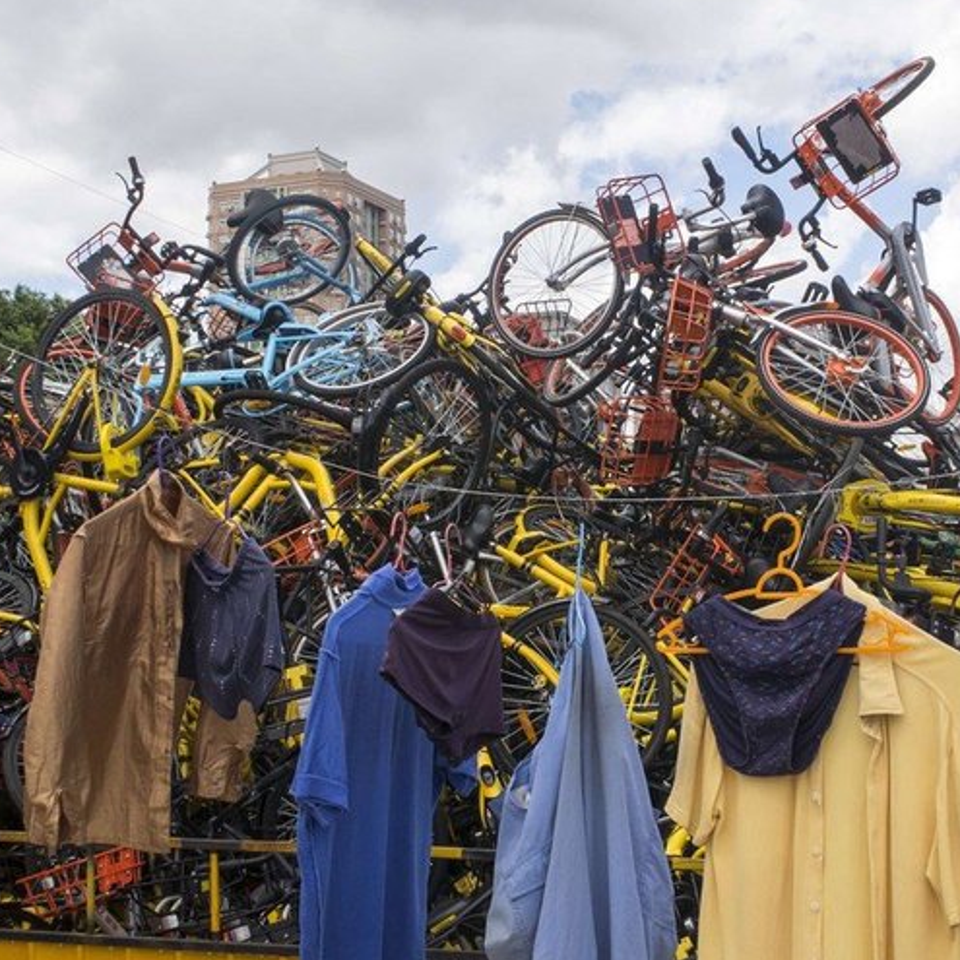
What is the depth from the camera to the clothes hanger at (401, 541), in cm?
469.1
